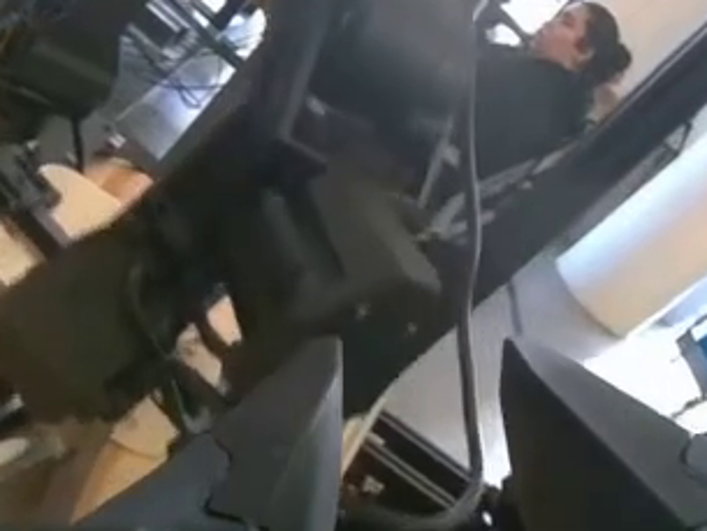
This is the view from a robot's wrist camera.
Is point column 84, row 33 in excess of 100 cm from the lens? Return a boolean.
False
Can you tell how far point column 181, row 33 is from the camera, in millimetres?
2783 mm
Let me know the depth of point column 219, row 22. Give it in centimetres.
304.6 cm
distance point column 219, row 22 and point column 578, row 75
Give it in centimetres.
159.1 cm
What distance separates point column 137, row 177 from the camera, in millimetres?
773 mm
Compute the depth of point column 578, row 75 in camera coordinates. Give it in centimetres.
209.8 cm
